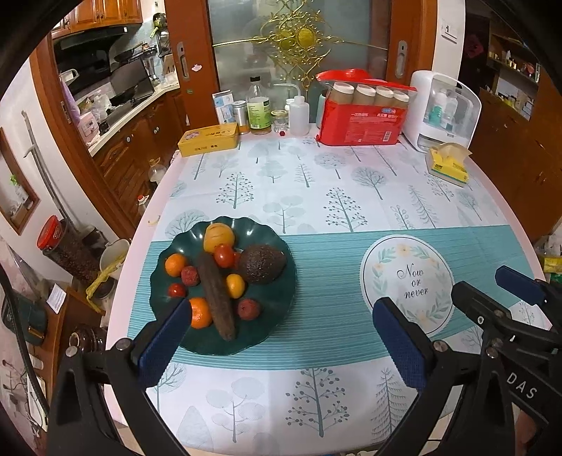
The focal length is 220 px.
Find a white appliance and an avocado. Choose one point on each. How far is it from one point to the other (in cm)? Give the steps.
White appliance: at (424, 130), depth ≈ 50.4 cm
Avocado: at (262, 263), depth ≈ 29.2 cm
Offset across the image ≈ 60.5 cm
Depth offset = 50.4 - 29.2 = 21.2 cm
Distance = √(offset across the image² + depth offset²) = √(60.5² + 21.2²) = 64.1 cm
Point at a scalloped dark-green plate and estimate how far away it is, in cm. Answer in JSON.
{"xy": [276, 295], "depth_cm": 30.6}
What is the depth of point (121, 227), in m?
1.071
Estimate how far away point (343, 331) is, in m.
0.280
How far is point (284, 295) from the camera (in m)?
0.300
